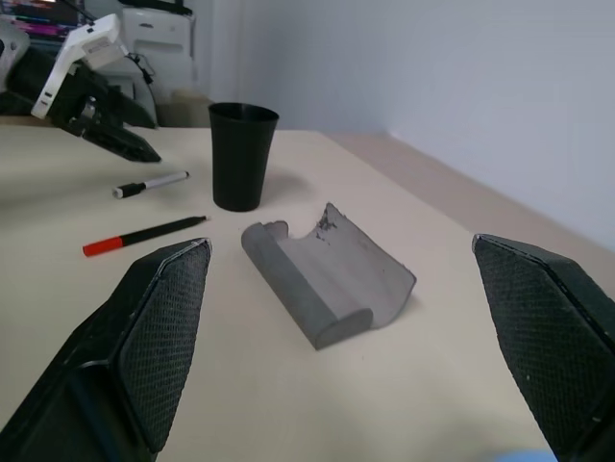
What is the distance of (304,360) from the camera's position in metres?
0.288

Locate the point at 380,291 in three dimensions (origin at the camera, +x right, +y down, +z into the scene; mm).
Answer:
(75, 59, 366)

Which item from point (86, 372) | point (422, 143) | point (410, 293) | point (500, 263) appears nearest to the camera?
point (86, 372)

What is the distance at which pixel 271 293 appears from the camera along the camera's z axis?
1.143 feet

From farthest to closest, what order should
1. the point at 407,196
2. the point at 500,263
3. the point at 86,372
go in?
the point at 407,196
the point at 500,263
the point at 86,372

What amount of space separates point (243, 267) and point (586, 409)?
1.091 feet

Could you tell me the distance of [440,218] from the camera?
21.98 inches

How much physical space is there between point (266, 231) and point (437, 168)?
1.641 feet

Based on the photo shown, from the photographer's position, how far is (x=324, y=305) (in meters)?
0.308

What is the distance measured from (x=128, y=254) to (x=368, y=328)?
0.236 metres

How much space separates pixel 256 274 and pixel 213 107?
0.201 m

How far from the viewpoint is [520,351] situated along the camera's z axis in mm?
78

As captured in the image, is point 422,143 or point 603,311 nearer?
point 603,311

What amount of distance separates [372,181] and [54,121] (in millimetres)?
456

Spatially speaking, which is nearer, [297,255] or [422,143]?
[297,255]

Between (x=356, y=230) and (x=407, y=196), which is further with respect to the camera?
(x=407, y=196)

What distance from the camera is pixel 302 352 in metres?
0.294

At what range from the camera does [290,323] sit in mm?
319

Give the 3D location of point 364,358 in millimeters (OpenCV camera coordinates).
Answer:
(49, 101, 298)

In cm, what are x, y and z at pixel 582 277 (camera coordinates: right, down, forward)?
(5.2, 0.9, 6.9)

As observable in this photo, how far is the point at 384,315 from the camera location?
0.342m

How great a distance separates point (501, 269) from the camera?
0.086 m

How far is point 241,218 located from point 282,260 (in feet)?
0.425
